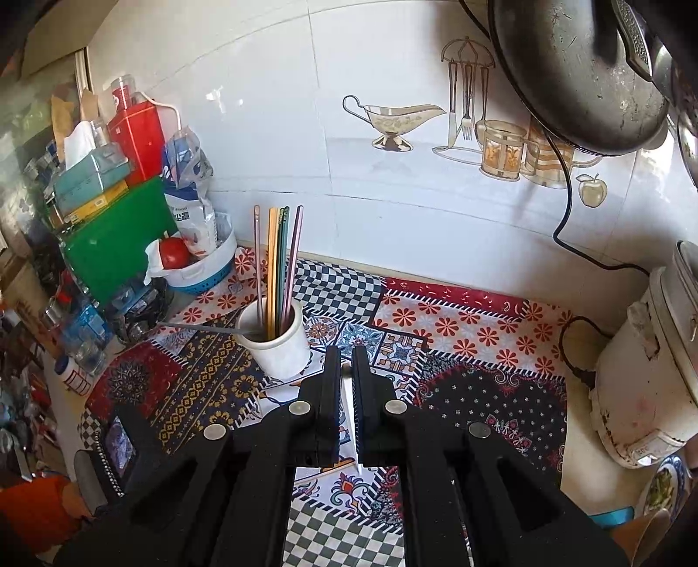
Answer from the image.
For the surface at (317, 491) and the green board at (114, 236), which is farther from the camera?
green board at (114, 236)
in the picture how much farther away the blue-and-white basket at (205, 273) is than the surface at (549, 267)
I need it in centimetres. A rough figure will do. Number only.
15
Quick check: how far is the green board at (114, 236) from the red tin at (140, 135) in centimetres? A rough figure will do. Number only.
23
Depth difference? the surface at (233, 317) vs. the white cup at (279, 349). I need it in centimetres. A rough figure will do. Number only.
15
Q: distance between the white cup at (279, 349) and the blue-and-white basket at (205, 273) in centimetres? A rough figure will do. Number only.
25
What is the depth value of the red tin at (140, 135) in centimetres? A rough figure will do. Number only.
40
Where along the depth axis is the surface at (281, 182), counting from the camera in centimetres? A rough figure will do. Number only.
43
